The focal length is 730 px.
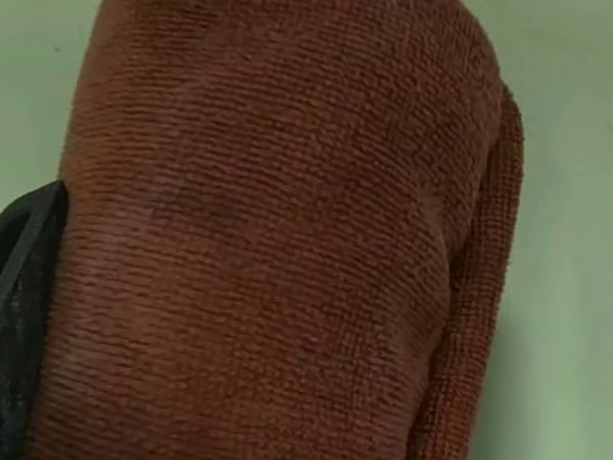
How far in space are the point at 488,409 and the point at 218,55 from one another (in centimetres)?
9.7

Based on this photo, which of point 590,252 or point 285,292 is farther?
point 590,252

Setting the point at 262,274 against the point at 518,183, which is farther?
the point at 518,183

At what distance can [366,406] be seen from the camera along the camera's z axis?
0.10 metres

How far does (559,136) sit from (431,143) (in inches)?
2.73

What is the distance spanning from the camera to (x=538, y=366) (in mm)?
161

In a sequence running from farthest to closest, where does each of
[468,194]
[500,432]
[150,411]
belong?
[500,432] → [468,194] → [150,411]

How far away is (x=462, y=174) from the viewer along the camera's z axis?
0.12 meters

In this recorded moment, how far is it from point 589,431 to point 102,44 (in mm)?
126

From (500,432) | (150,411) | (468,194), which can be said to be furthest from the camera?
(500,432)

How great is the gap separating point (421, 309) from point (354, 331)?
0.01 meters

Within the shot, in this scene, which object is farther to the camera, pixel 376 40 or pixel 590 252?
pixel 590 252

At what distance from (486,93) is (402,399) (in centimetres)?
5.3

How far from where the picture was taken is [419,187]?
11.2cm

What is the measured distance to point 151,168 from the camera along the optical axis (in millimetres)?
104

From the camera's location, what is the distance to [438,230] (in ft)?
0.38

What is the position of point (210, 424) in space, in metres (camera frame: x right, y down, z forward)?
(-0.013, 0.025, 0.095)

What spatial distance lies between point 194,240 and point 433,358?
0.160 ft

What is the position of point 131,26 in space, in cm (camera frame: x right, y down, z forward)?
(-2.7, -3.2, 11.4)

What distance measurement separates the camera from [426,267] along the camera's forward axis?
11.3cm

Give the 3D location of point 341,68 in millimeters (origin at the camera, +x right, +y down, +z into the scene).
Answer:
(5, -24, 109)

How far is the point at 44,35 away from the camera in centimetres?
17.2

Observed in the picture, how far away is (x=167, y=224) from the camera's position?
10.0cm
